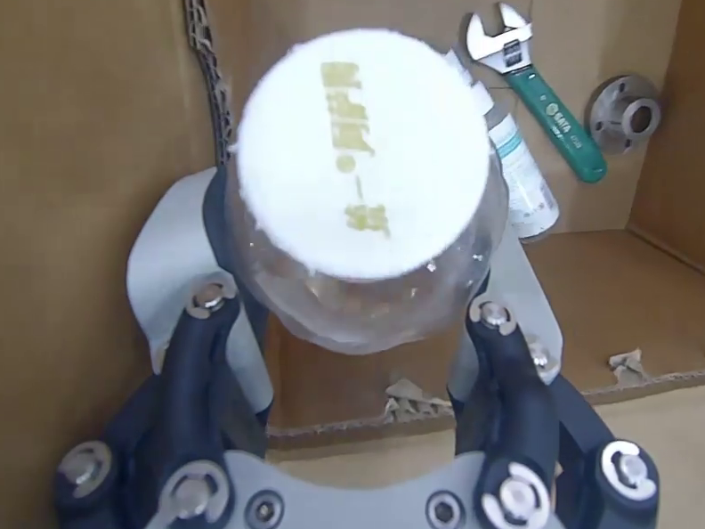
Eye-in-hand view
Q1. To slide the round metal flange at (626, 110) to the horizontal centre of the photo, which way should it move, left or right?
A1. Left

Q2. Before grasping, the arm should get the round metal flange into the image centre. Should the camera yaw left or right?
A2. Right

